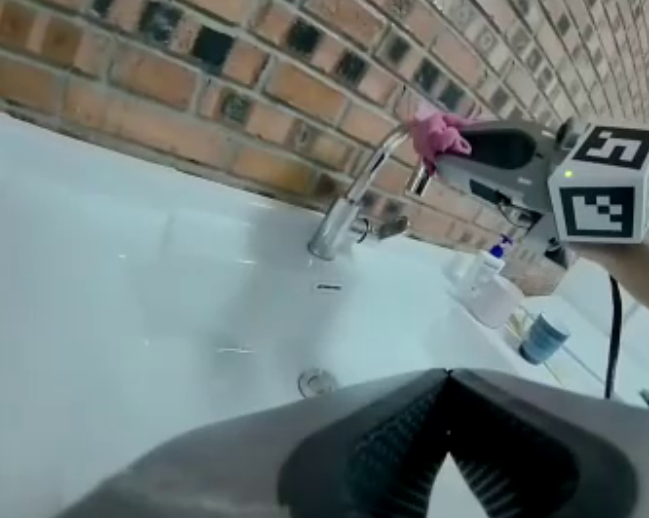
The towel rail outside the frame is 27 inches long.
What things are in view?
Sink, faucet, cloth, pump bottle, tiled wall, grippers
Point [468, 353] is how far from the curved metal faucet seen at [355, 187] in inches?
15.6 inches
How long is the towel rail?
The towel rail is 27 inches long.
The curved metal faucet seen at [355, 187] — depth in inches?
16.9 inches
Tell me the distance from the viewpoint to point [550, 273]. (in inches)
40.8 inches
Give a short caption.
Robot gripper wiping a faucet
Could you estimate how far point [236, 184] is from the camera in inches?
17.8 inches
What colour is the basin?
The basin is white.
